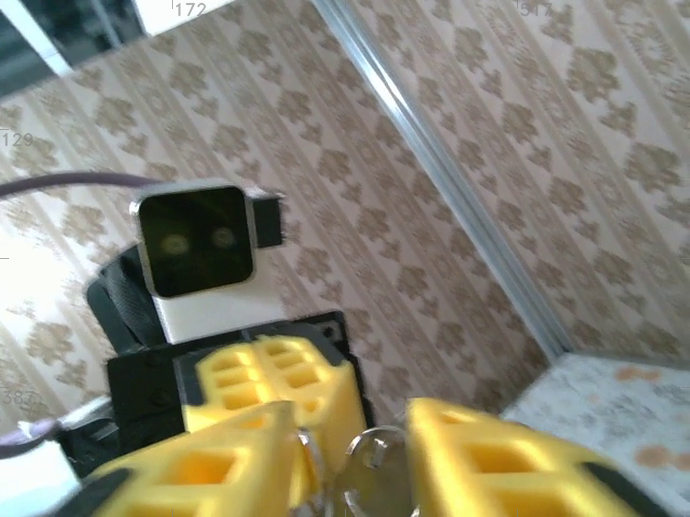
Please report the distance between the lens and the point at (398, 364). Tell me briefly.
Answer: About 799 millimeters from the camera.
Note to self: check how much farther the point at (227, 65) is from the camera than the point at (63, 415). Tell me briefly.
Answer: Roughly 122 millimeters.
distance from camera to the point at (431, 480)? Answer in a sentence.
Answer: It's 69 millimeters away.
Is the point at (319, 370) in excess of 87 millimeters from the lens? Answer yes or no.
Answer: Yes
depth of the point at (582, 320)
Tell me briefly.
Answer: 787 millimeters or so.
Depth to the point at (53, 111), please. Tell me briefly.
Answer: Around 695 millimeters.
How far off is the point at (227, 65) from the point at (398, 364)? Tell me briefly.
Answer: 644 millimeters
